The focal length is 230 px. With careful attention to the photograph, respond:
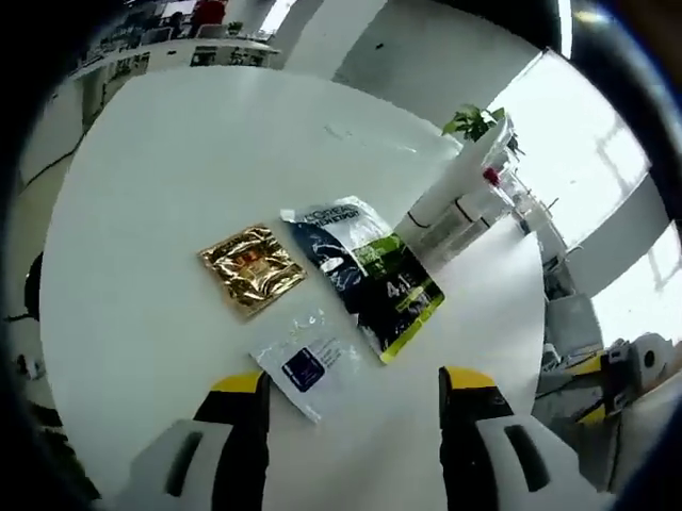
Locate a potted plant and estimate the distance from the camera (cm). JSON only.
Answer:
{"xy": [475, 120], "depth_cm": 75.0}

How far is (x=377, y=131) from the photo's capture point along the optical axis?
0.473m

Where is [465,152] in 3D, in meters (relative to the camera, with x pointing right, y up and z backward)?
(0.102, 0.104, -0.163)

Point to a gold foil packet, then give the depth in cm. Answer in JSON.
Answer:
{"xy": [252, 268], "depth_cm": 14.9}

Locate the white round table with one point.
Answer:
(159,169)

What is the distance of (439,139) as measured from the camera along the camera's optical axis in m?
0.902

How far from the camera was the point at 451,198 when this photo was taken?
191 millimetres

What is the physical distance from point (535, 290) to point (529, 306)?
14.5 cm

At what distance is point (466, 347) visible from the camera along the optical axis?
20.5 cm

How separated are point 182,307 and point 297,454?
0.110m

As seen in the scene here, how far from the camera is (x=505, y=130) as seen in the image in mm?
129

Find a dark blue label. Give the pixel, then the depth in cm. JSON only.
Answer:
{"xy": [310, 364], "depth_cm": 13.0}

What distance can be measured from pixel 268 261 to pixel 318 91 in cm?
62.0

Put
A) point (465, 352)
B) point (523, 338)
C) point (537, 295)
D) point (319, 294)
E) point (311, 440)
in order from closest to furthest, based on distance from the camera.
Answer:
point (311, 440)
point (319, 294)
point (465, 352)
point (523, 338)
point (537, 295)

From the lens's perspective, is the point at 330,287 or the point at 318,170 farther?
the point at 318,170

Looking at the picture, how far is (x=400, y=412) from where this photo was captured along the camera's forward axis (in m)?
0.135

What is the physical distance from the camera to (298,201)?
0.680 feet

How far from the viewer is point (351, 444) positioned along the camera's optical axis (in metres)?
0.109

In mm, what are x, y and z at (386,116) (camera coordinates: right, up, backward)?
(122, 531, -645)

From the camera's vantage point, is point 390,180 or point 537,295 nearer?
point 390,180

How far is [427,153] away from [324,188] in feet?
1.626
